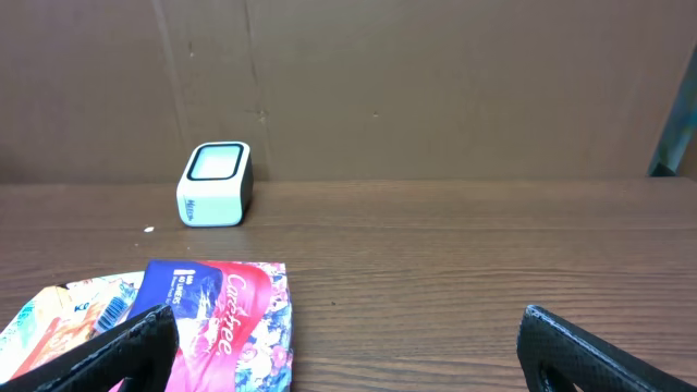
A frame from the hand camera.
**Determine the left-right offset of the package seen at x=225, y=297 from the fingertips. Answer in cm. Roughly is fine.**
Left by 9 cm

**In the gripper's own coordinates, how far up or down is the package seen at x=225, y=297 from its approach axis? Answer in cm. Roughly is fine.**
Down by 12 cm

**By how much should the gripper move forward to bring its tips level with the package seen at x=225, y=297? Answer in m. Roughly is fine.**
0.14 m

